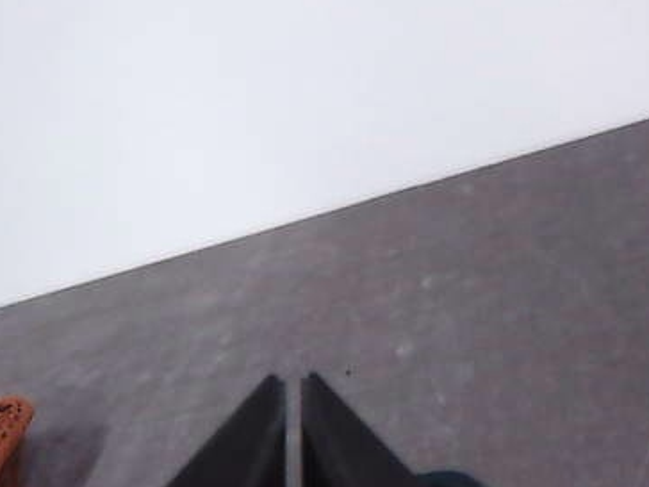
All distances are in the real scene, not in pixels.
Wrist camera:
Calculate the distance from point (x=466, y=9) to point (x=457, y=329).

Estimated: 31.0 cm.

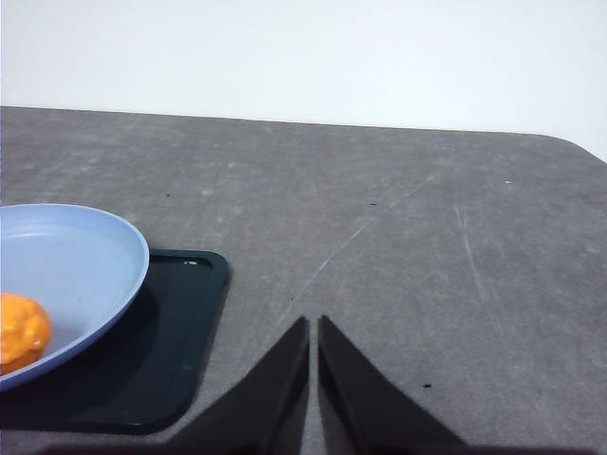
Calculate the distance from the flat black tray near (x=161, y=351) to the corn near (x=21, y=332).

Estimated: 7.8 cm.

